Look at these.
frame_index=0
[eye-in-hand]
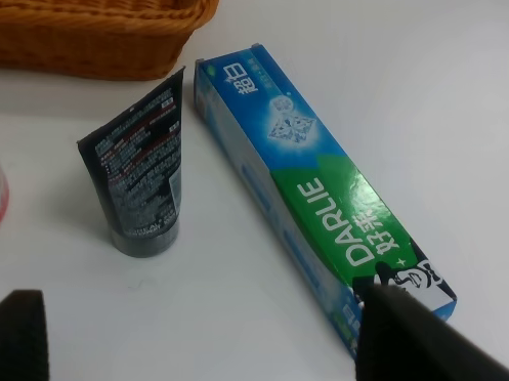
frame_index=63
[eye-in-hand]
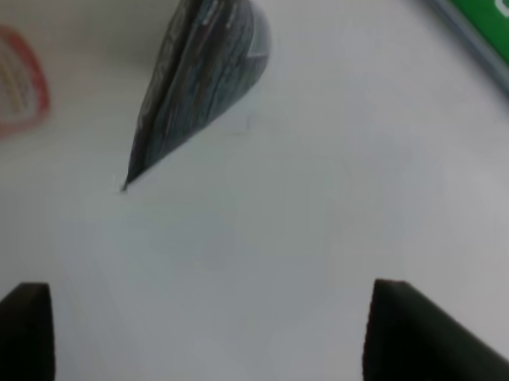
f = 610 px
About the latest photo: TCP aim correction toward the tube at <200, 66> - left 0.1 cm / up 2.8 cm
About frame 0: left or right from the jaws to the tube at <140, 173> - left
